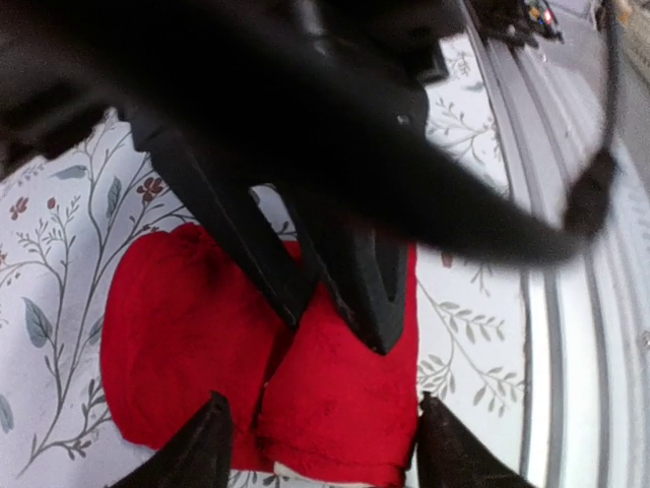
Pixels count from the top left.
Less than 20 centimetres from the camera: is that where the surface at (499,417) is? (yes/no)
yes
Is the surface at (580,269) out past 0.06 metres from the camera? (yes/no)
yes
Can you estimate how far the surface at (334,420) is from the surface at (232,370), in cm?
approximately 4.3 centimetres
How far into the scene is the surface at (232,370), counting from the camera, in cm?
approximately 10.5 centimetres
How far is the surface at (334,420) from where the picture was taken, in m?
approximately 0.076 metres
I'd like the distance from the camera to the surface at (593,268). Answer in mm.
approximately 142 millimetres
